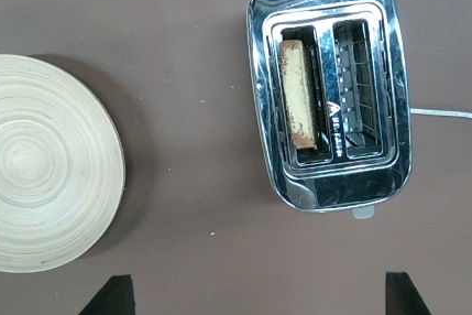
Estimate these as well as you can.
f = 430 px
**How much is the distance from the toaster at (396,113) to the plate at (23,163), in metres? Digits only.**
0.519

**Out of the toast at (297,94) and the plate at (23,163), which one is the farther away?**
plate

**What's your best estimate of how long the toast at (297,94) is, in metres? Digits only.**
0.111

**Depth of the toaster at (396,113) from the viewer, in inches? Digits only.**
17.2

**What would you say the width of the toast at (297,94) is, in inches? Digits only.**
1.1

